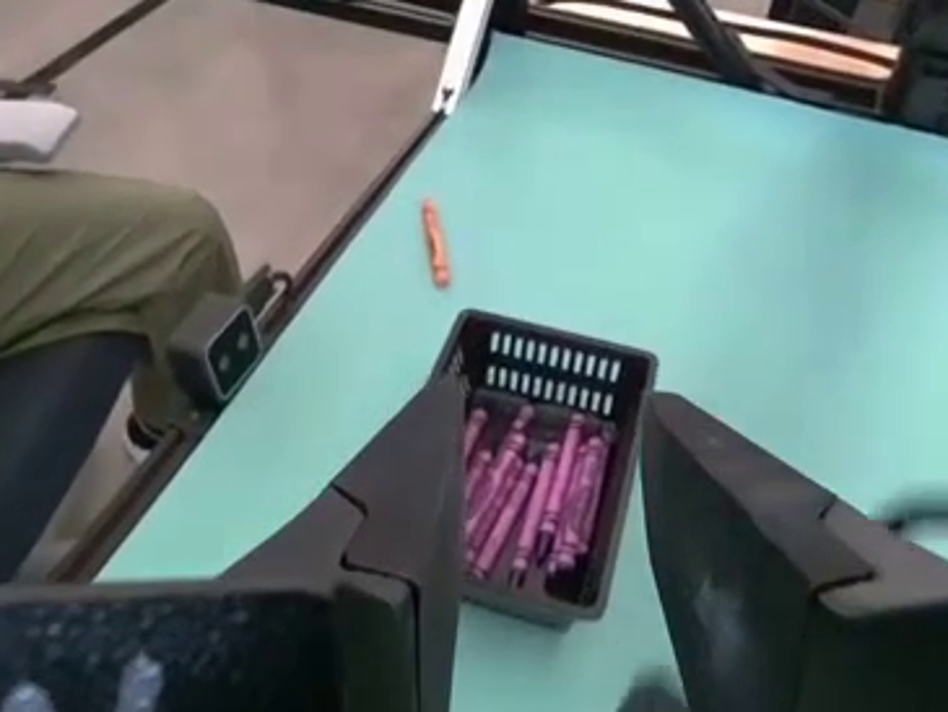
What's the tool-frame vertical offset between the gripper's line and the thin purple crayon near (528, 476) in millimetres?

down: 197 mm

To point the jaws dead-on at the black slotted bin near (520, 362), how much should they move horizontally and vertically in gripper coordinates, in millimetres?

right: 8 mm and down: 152 mm

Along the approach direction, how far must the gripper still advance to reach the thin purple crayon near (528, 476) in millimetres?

~293 mm

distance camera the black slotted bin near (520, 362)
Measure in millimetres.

~483 mm

